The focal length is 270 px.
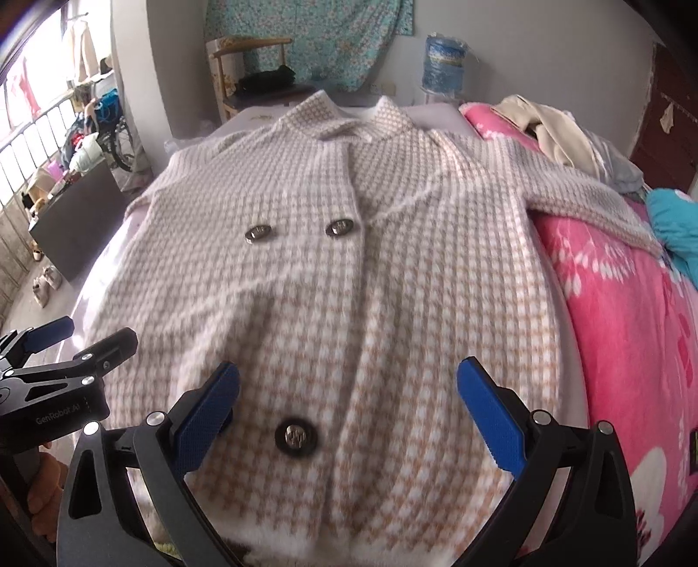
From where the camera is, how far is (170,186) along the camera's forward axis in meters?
0.32

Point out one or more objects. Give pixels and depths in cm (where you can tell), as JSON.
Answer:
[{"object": "dark button", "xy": [293, 437], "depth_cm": 14.7}, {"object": "pink blanket", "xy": [633, 327]}]

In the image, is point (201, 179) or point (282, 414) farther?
point (201, 179)

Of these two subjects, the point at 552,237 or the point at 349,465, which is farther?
the point at 552,237

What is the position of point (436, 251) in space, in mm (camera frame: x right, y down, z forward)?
(83, -35, 236)

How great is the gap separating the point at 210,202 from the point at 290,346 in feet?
0.76

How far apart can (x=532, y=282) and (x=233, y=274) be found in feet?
0.87

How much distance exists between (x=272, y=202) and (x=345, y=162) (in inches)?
4.89

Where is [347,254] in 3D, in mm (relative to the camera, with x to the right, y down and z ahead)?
(1, -29, 225)

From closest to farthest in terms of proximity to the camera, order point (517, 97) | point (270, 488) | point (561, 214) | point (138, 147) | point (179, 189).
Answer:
point (270, 488) < point (561, 214) < point (179, 189) < point (517, 97) < point (138, 147)

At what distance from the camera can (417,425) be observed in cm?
15.4

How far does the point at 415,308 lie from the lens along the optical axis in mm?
207

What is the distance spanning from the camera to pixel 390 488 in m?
0.13

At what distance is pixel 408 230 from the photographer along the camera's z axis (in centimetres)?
25.6

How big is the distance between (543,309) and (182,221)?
0.39 meters

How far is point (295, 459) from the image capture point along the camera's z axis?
0.14 meters

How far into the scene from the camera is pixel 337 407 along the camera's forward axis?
15.8cm

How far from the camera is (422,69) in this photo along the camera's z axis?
1263 mm
